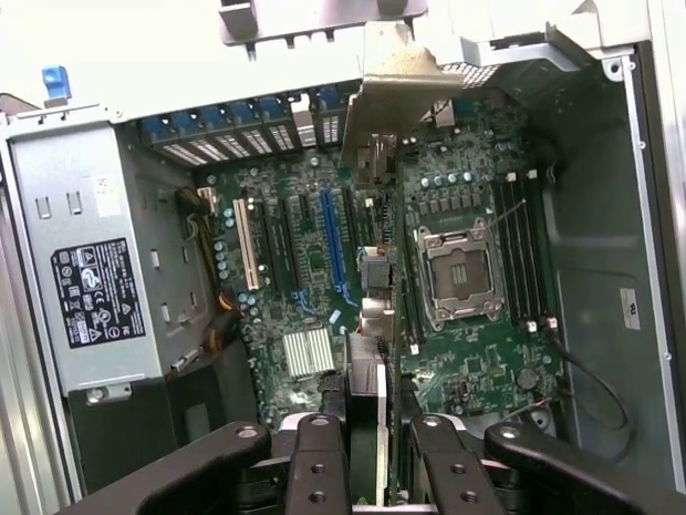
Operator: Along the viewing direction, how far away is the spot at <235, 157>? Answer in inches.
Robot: 15.9 inches.
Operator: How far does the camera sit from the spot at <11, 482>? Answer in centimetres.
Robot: 43.9 centimetres.
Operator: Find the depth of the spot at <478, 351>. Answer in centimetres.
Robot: 42.8 centimetres.
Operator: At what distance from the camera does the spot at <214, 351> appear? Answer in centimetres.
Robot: 34.6 centimetres.
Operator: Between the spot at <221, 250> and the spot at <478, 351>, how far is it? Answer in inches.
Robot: 10.6 inches.
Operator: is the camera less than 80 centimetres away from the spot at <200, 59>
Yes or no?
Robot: Yes.
